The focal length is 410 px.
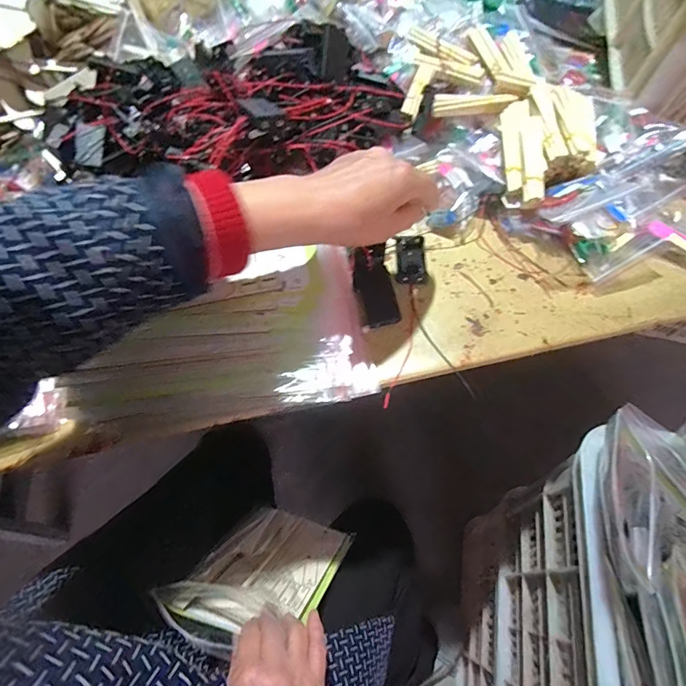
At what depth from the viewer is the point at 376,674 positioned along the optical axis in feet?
1.511

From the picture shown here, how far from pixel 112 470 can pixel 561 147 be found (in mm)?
1147

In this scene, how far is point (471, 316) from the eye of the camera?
0.412 meters

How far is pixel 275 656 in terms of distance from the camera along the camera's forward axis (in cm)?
34.6

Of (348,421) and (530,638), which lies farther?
(348,421)

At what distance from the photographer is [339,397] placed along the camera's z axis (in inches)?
14.02

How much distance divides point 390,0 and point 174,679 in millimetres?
810

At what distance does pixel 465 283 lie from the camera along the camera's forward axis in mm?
435

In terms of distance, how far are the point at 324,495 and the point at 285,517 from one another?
19.25 inches

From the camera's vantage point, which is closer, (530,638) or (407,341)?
(407,341)

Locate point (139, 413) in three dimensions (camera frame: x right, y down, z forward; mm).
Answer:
(-177, 61, 360)

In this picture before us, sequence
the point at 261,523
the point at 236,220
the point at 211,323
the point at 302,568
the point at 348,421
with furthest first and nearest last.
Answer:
the point at 348,421 → the point at 261,523 → the point at 302,568 → the point at 211,323 → the point at 236,220

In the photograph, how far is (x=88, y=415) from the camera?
354 mm

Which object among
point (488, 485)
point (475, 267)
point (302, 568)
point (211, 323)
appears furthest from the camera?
point (488, 485)

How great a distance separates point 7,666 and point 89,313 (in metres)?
0.167

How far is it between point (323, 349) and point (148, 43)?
2.042 feet

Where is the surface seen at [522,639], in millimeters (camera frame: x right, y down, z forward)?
(239, 397, 552)

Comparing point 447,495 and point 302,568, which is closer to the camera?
point 302,568

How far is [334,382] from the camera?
354mm

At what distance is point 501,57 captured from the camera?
51.1 cm

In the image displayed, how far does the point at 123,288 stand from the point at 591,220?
43.9cm

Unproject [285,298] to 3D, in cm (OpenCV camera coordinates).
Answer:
(-4.9, -3.8, 34.8)

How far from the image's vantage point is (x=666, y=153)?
42.9 cm
